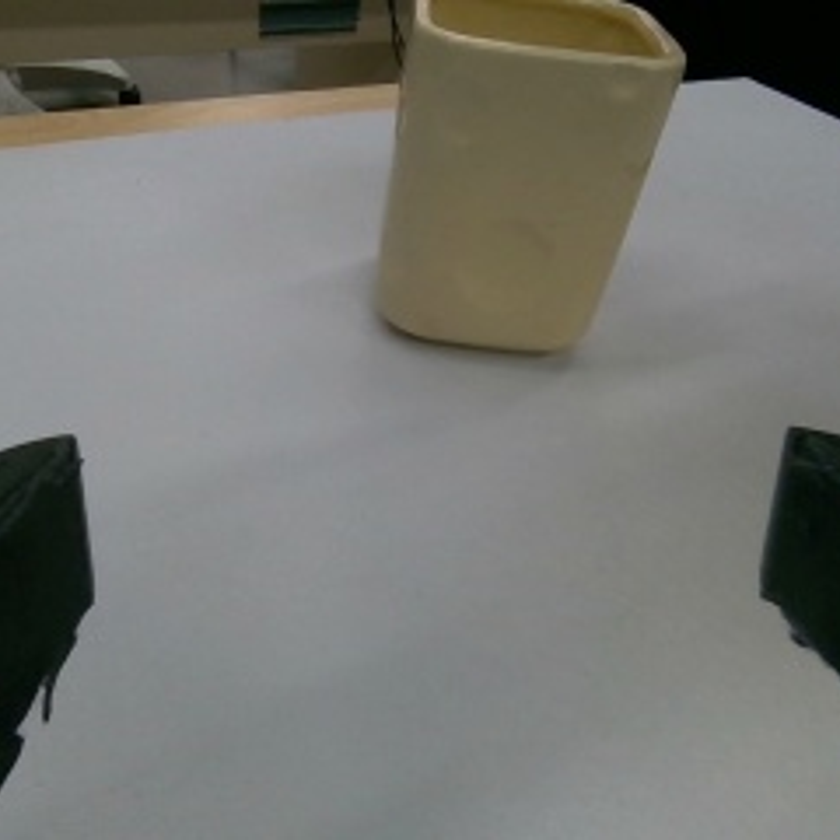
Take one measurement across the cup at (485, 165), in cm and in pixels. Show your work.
Real size ≈ 8.0 cm
Edge pixels: (396, 153), (642, 187)
Size in pixels = √((642 - 396)² + (187 - 153)²) = 248 px
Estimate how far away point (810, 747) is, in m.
0.184
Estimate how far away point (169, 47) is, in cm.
137.5
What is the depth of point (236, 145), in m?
0.411
